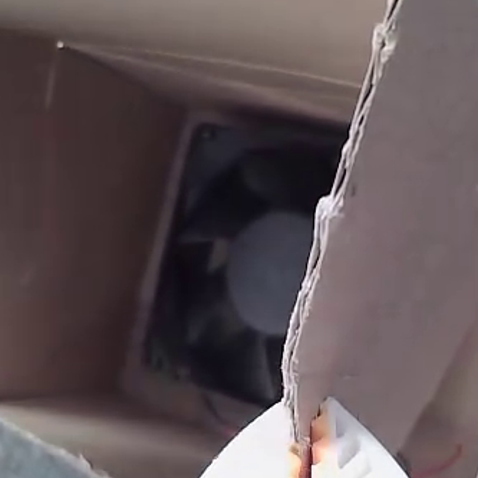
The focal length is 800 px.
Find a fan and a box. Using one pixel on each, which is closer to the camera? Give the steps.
Fan: at (237, 249), depth: about 28.2 cm
Box: at (20, 79), depth: about 22.6 cm
Compare the depths: 22.6 < 28.2
Closer to the camera: box
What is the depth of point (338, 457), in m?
0.130
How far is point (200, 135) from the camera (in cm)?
30.3
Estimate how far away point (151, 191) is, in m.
0.304
